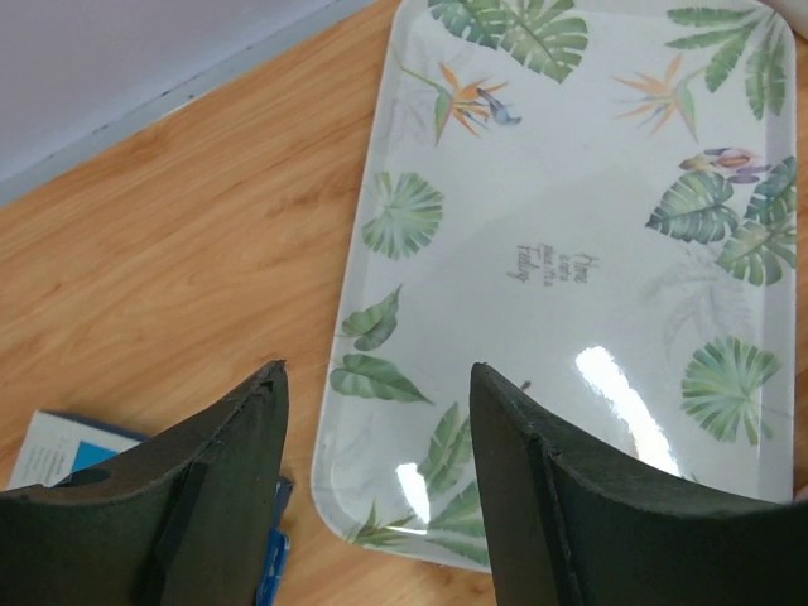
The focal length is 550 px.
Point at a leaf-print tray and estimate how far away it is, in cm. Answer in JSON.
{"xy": [575, 243], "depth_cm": 40.1}
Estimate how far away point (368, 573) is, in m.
0.372
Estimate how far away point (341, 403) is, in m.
0.395
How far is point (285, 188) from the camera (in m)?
0.442
